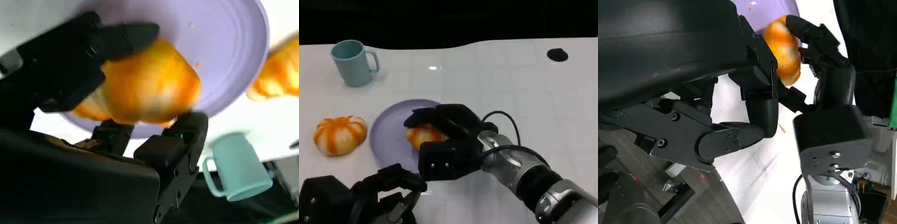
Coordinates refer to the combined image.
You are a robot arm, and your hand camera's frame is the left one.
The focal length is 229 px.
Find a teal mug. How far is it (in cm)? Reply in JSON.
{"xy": [236, 170], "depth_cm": 36.3}
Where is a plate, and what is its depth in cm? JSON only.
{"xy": [222, 27], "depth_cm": 19.6}
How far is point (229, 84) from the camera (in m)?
0.25
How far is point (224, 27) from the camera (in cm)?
19.7
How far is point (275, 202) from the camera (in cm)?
91.8
